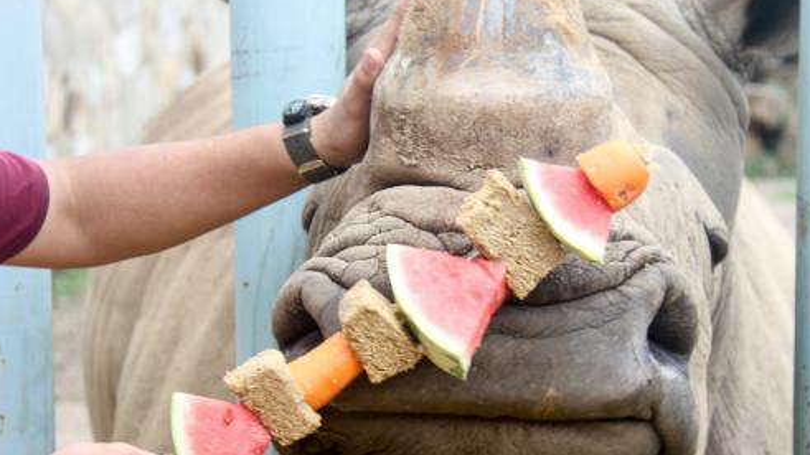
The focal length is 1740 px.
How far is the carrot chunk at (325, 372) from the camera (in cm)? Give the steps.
Endpoints: (297, 390), (355, 353)
Physical size ≈ 9.3 cm
Size in pixels = √((355 − 297)² + (390 − 353)²) = 69 px
Distance = focal length × physical size / size in pixels = 1740 × 9.3 / 69 = 234.5 cm
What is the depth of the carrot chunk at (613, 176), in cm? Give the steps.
Endpoints: (596, 145), (634, 202)
Physical size ≈ 9.5 cm
Size in pixels = √((634 − 596)² + (202 − 145)²) = 69 px
Distance = focal length × physical size / size in pixels = 1740 × 9.5 / 69 = 239.6 cm
